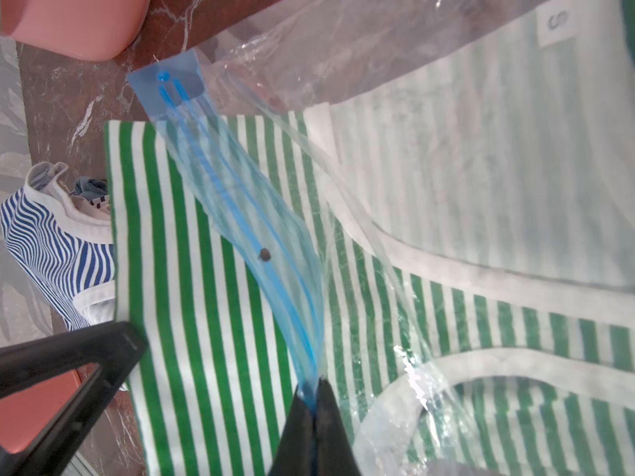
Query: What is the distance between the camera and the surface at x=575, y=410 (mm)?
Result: around 120 millimeters
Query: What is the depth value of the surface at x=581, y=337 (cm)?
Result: around 11.6 centimeters
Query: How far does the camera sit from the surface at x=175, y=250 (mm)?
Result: around 129 millimeters
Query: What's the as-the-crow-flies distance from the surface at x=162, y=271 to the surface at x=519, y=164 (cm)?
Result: around 17.0 centimeters
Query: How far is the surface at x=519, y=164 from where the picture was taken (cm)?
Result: around 12.2 centimeters
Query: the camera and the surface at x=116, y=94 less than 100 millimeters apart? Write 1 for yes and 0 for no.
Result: 0
